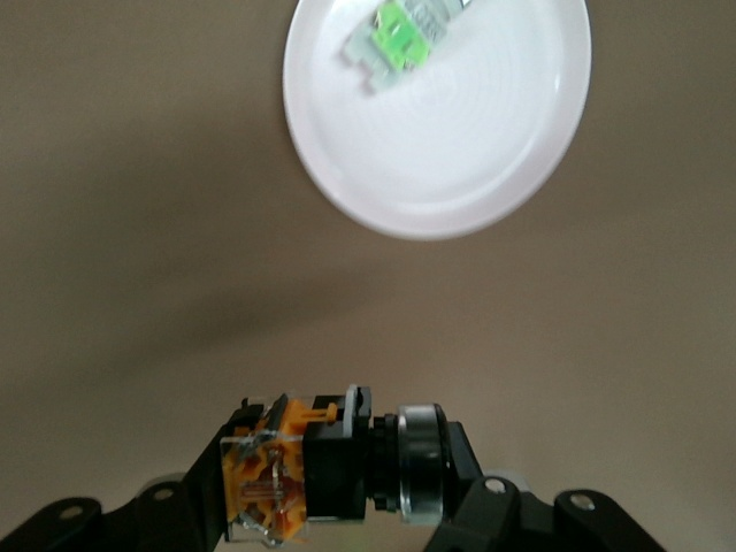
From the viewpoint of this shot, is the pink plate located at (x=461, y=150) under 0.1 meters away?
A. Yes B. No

B. No

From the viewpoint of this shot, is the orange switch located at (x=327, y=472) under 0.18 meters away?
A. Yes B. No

A. Yes

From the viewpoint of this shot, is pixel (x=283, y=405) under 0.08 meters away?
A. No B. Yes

A. No

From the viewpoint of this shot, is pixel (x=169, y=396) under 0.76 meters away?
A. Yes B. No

A. Yes

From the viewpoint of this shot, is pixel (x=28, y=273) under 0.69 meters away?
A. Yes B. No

A. Yes

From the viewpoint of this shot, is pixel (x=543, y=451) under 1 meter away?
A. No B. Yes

B. Yes

